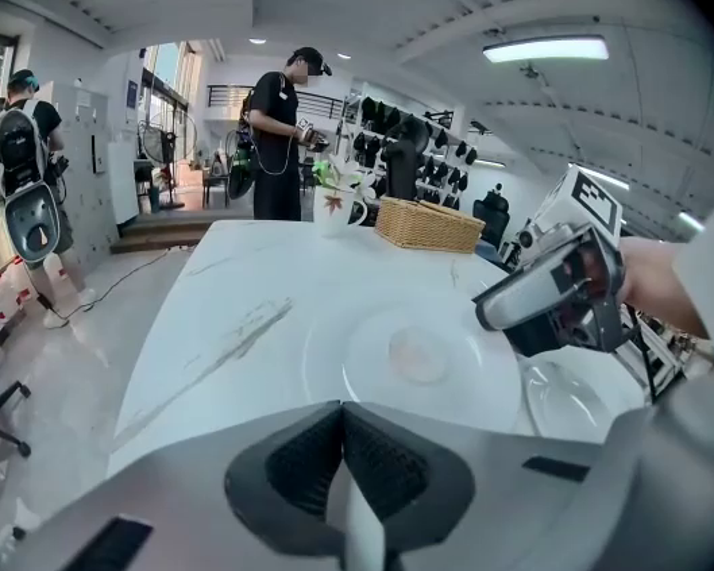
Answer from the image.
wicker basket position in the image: (428, 226)
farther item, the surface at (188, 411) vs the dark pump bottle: No dark pump bottle in this image.
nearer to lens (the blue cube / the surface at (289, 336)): Blue cube not found.
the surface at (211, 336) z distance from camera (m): 0.14
